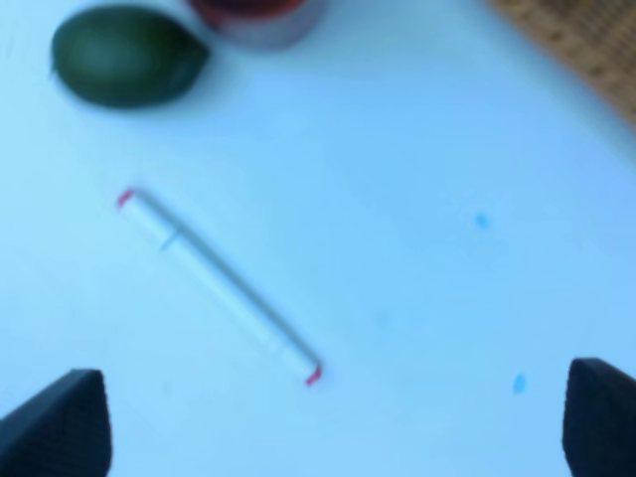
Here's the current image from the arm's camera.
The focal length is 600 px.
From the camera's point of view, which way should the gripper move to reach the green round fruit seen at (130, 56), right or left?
left
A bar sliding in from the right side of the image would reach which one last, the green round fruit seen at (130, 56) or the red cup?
the green round fruit
